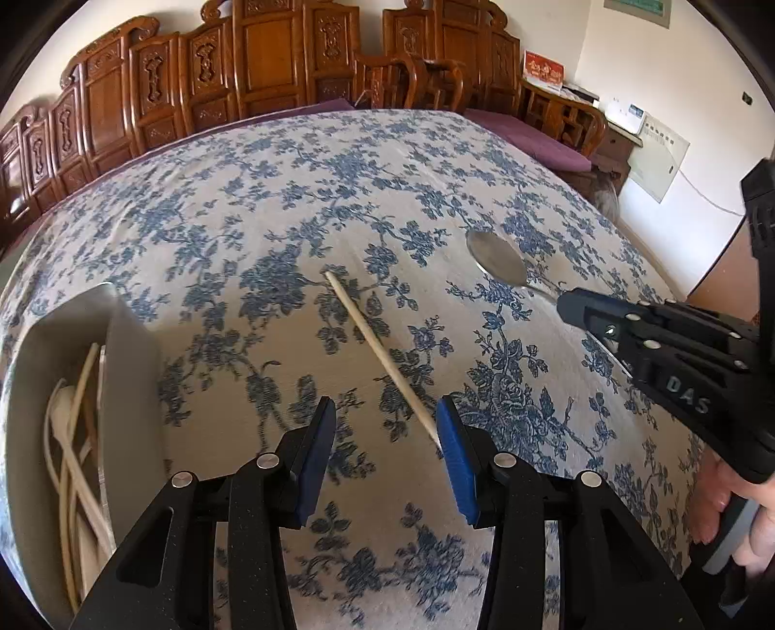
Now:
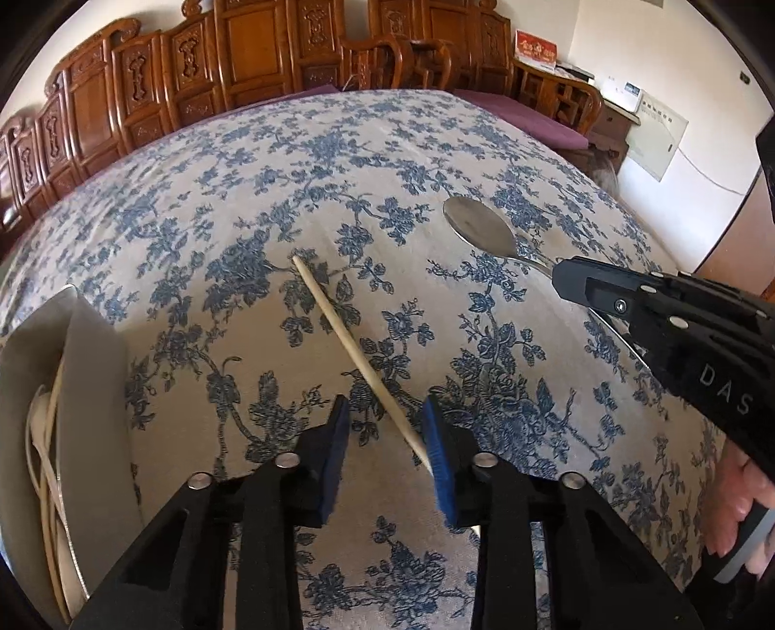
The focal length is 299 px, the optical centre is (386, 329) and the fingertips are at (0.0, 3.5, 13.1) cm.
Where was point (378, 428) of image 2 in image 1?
[407, 427]
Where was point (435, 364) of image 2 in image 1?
[454, 373]
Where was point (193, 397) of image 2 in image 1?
[233, 397]
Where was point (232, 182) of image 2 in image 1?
[259, 195]
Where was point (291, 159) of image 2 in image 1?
[316, 176]
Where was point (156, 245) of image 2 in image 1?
[185, 250]
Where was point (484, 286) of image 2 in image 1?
[496, 306]
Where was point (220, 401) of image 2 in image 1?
[260, 401]
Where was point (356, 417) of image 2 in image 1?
[387, 417]
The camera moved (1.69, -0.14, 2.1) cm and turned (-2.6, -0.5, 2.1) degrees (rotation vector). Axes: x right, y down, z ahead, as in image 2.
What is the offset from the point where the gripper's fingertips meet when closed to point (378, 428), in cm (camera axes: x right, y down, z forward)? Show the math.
Match in image 1: (407, 427)
Lens distortion: small
With the camera's turn undone = (407, 427) rotated by (2.6, 0.5, -2.1) degrees = (413, 411)
Parallax in x = 413 - 378 = 35 px
Pixels from centre = 413 - 386 = 27 px
Depth = (focal length * move right - pixels from centre * move ahead) / parallax = (299 * 1.69 - 27 * 2.1) / 35 = (505.31 - 56.7) / 35 = 448.61 / 35 = 12.8 cm
Right of the camera ~ -0.4 cm
Down from the camera ~ 4.4 cm
Offset = (right, down, depth) - fingertips = (-0.4, 4.4, 12.8) - (0.0, 3.5, 13.1) = (-0.4, 0.9, -0.3) cm
Would the fingertips close on that exact spot? yes
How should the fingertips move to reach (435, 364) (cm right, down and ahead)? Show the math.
Match in image 1: (454, 373)
Lens distortion: small
With the camera's turn undone = (454, 373) rotated by (2.6, 0.5, -2.1) degrees = (458, 357)
Parallax in x = 458 - 435 = 23 px
Pixels from centre = 458 - 386 = 72 px
Depth = (focal length * move right - pixels from centre * move ahead) / parallax = (299 * 1.69 - 72 * 2.1) / 23 = (505.31 - 151.2) / 23 = 354.11 / 23 = 15.4 cm
Right of the camera = (x - centre x) * depth / focal length = (435 - 386) * 15.4 / 299 = 2.5 cm
Down from the camera = (y - centre y) * depth / focal length = (364 - 329) * 15.4 / 299 = 1.8 cm
Offset = (right, down, depth) - fingertips = (2.5, 1.8, 15.4) - (0.0, 3.5, 13.1) = (2.5, -1.7, 2.3) cm
Would the fingertips close on that exact spot? no
